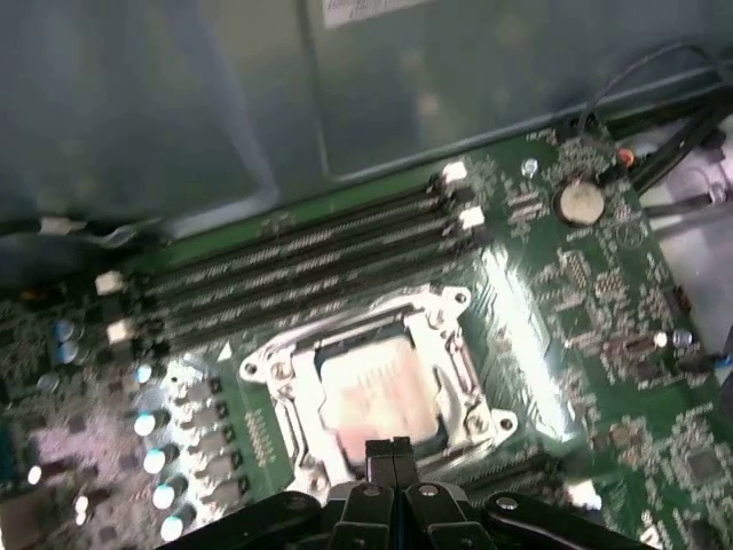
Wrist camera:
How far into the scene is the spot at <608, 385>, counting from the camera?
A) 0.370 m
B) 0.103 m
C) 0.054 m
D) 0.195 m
D
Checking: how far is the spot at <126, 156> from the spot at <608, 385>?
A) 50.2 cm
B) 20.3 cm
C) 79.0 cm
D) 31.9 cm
B
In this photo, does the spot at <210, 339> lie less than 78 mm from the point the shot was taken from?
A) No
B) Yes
A
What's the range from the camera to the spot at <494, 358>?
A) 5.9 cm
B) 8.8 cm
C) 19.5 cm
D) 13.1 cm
C
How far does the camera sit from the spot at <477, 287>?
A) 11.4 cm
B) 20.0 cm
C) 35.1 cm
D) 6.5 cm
B
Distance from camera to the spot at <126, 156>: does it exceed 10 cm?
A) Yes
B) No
A
